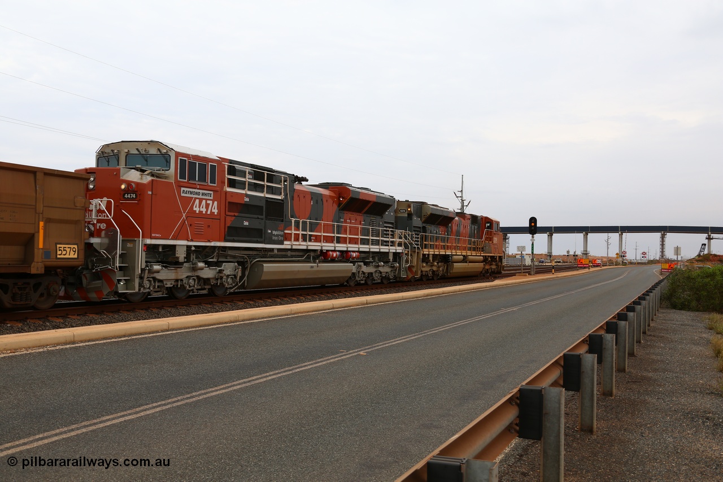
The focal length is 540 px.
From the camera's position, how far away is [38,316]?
12.1 metres

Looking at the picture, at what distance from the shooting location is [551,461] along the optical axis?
14.2ft

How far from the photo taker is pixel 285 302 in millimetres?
17438

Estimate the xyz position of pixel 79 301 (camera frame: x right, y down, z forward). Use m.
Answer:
(-8.46, 1.82, 16.11)

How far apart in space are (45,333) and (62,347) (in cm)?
47

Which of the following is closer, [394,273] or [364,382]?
[364,382]

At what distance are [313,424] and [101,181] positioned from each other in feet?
36.2

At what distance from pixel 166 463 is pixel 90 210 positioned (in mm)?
10704

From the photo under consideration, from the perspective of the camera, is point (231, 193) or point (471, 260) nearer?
point (231, 193)

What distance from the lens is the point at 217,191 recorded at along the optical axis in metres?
16.2

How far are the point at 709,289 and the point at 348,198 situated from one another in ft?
48.8

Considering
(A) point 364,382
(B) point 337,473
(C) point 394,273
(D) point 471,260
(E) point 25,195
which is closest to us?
(B) point 337,473

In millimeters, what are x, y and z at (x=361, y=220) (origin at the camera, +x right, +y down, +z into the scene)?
(13, -937, 24703)

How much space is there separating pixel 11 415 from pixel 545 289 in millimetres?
27193

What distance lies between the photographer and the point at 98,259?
13.5 m

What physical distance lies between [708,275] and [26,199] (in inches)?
928

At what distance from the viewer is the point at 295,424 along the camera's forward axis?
19.3 ft

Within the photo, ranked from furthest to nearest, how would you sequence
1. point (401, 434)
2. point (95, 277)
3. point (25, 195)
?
point (95, 277) → point (25, 195) → point (401, 434)

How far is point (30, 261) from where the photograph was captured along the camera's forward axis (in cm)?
1152

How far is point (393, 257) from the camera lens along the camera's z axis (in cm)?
2753

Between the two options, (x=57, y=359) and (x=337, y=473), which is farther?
(x=57, y=359)

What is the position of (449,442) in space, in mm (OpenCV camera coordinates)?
(507, 1160, 3094)

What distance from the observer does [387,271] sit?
26.4m
